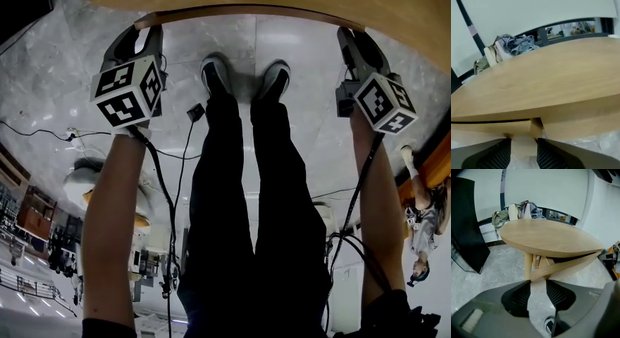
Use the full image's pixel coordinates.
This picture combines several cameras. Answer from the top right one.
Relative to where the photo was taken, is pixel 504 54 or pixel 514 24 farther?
pixel 514 24

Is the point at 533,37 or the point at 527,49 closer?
the point at 527,49

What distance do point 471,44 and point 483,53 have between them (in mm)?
219

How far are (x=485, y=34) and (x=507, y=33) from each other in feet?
1.073

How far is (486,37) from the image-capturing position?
0.942 m

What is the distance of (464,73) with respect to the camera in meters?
1.203

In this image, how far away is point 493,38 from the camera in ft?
3.108

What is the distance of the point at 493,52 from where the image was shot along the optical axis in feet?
2.652

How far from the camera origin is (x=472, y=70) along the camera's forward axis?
1181 millimetres

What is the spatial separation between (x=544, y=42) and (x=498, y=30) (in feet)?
1.892

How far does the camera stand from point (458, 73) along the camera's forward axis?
1.134 m

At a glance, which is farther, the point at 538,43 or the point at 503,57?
the point at 538,43

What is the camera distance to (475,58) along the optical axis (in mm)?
1011

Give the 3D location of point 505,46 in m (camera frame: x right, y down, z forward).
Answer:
(-0.259, -0.356, 0.692)

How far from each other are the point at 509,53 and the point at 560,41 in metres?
0.639

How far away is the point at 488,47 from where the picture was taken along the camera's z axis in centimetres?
77.4

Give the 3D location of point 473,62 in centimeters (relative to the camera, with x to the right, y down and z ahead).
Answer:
(-93.5, -37.3, 104.0)

